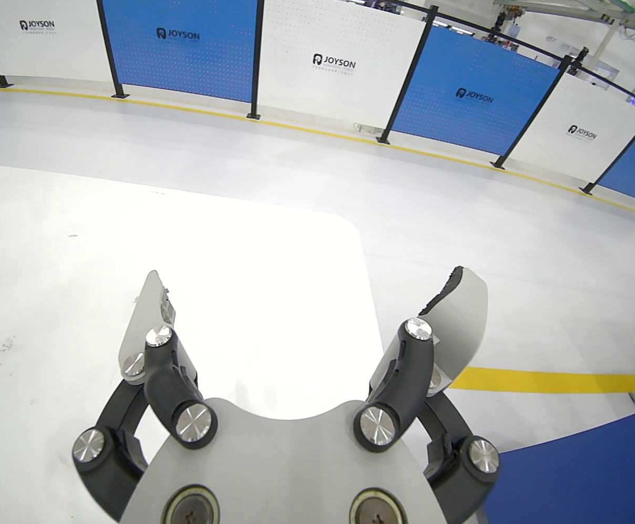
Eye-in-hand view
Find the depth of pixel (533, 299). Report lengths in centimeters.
about 155.8 centimeters
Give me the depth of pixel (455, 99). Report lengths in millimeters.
about 2456 millimeters
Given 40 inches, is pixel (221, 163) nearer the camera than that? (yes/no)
no
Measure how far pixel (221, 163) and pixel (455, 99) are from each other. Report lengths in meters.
about 2.352 meters
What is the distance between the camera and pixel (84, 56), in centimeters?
about 197.3 centimeters
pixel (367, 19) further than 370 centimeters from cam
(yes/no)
no
